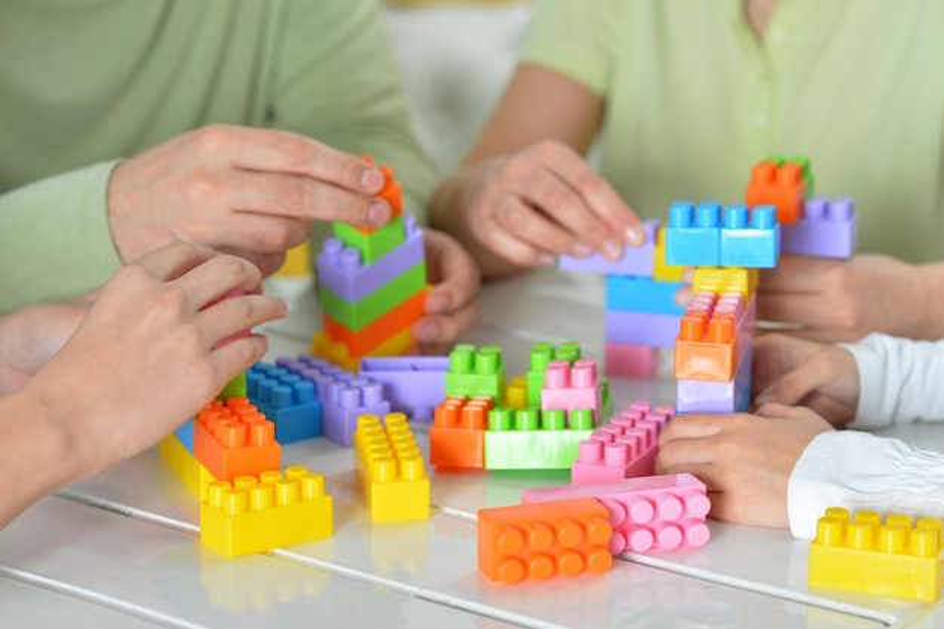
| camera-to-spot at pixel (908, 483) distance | 98cm. |
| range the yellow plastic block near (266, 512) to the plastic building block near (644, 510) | 18cm. |
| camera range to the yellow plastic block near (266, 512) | 100cm. |
